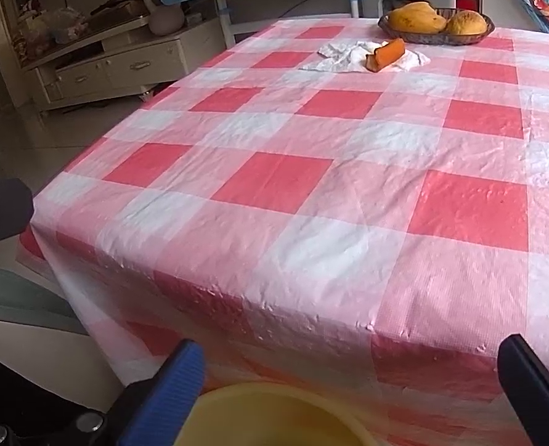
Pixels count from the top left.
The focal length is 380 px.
> i need the depth for the crumpled white tissue seen at [345, 58]
[millimetres] Leave out the unit.
346
> Say the depth of the red-checked table seen at [382, 207]. [millimetres] Leave out the unit.
178
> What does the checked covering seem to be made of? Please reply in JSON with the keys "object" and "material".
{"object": "checked covering", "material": "thin plastic"}
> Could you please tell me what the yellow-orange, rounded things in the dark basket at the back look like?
They look like mangoes.
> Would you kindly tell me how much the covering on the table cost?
I'm sorry, but the price of the table covering can't be told from the photo.
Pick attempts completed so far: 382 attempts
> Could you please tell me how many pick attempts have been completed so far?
So far, 382 pick attempts have been completed.
